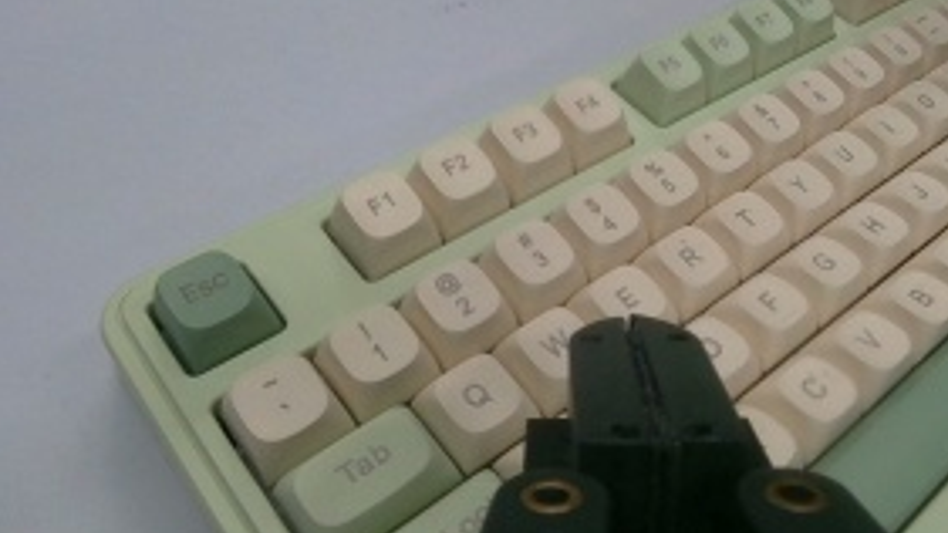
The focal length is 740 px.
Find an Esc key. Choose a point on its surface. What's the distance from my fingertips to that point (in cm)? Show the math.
Where the fingertips would meet: pixel (612, 386), depth ≈ 11.4 cm
Esc key: pixel (214, 305), depth ≈ 13.3 cm
Ahead = object depth - fingertip depth = 13.3 - 11.4 = 1.9 cm
Right of the fingertips ≈ -7.1 cm
Down from the fingertips ≈ -1.3 cm
Distance = √(ahead² + right² + down²) = √(1.9² + (-7.1)² + (-1.3)²) = 7.5 cm
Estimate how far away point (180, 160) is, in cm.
20.9
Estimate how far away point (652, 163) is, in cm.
16.8
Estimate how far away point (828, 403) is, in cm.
13.9
